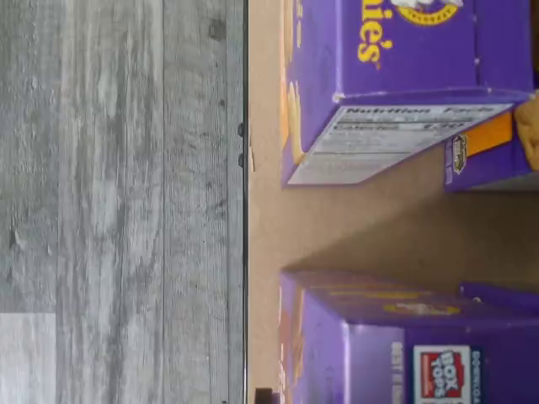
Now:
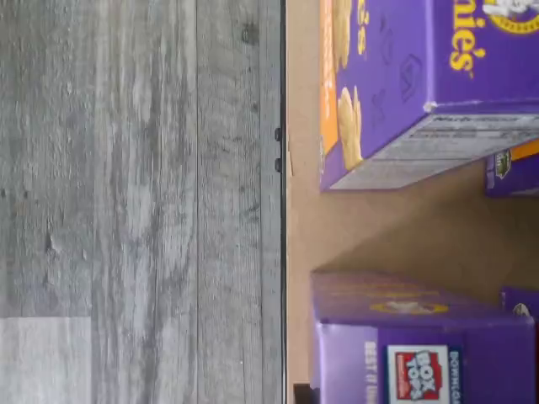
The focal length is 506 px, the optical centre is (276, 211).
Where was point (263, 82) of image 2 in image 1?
[230, 78]
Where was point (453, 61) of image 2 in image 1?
[360, 52]
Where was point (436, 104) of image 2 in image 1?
[344, 95]
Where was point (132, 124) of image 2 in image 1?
[98, 120]
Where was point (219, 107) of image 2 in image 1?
[186, 102]
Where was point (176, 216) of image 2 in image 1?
[142, 212]
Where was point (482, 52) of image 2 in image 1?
[389, 43]
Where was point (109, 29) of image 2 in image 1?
[75, 24]
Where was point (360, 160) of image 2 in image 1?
[301, 154]
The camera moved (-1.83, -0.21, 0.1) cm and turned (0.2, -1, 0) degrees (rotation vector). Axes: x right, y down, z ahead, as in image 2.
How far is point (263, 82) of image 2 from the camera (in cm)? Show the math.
Match in image 1: (230, 78)
Lens distortion: small
Corrected for the turn = (230, 78) rotated by (-0.2, 1, 0) degrees = (239, 80)
Shift in x = 239 − 263 = -24 px
Pixels from centre = 239 − 276 = -37 px
Depth = (focal length × move right − pixels from centre × move ahead) ÷ shift = (506 × (-1.83) − (-37) × 0.1) ÷ (-24) = (-925.98 − (-3.7)) ÷ (-24) = -922.28 ÷ (-24) = 38.4 cm
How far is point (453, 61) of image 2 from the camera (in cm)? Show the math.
Match in image 1: (360, 52)
Lens distortion: small
Corrected for the turn = (360, 52) rotated by (-0.2, 1, 0) degrees = (369, 53)
Shift in x = 369 − 453 = -84 px
Pixels from centre = 369 − 276 = 93 px
Depth = (focal length × move right − pixels from centre × move ahead) ÷ shift = (506 × (-1.83) − 93 × 0.1) ÷ (-84) = (-925.98 − 9.3) ÷ (-84) = -935.28 ÷ (-84) = 11.1 cm
